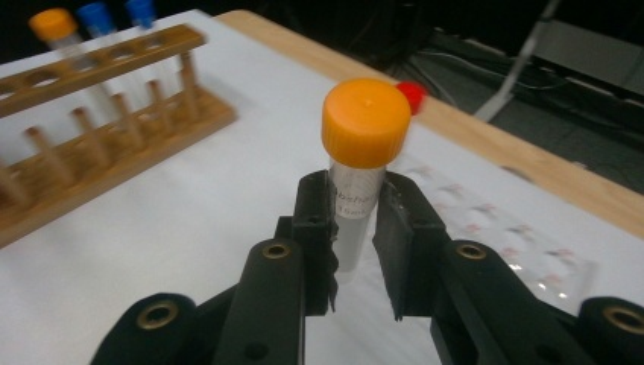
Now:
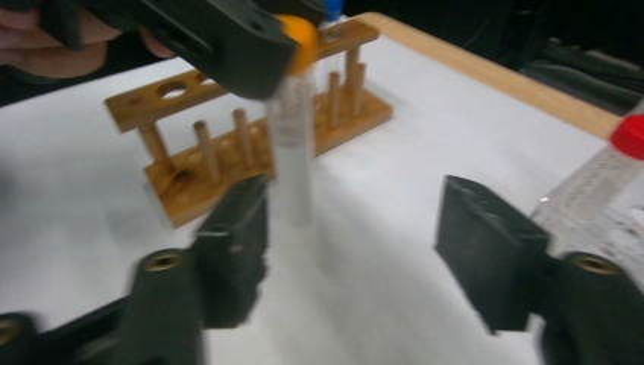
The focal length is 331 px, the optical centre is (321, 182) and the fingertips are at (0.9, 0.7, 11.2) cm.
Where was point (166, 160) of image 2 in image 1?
out of view
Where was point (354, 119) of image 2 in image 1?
[193, 124]
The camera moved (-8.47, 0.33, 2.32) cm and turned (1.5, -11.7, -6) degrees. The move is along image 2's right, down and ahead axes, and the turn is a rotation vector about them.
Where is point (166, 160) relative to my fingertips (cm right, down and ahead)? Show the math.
In image 1: out of view, so can't triangulate
Depth: about 26.8 cm
Right of the camera = (x - centre x) * depth / focal length = (166 - 321) * 26.8 / 331 = -12.5 cm
Down from the camera = (y - centre y) * depth / focal length = (160 - 182) * 26.8 / 331 = -1.8 cm
Offset = (right, down, depth) - fingertips = (-12.5, -1.8, 26.8) - (0.9, 0.7, 11.2) = (-13.4, -2.5, 15.6) cm
Between the fingers? no
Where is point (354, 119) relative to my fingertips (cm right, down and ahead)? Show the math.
In image 1: (193, 124)
Lens distortion: small
Corrected for the turn = (193, 124) rotated by (-1.5, 11.7, 6) degrees = (272, 127)
Parallax in x = 272 - 354 = -82 px
Pixels from centre = 272 - 321 = -49 px
Depth = (focal length * move right - pixels from centre * move ahead) / parallax = (331 * (-8.47) - (-49) * 2.32) / (-82) = (-2803.57 - (-113.68)) / (-82) = -2689.89 / (-82) = 32.8 cm
Right of the camera = (x - centre x) * depth / focal length = (354 - 321) * 32.8 / 331 = 3.3 cm
Down from the camera = (y - centre y) * depth / focal length = (119 - 182) * 32.8 / 331 = -6.2 cm
Offset = (right, down, depth) - fingertips = (3.3, -6.2, 32.8) - (0.9, 0.7, 11.2) = (2.4, -6.9, 21.6) cm
Between the fingers? no
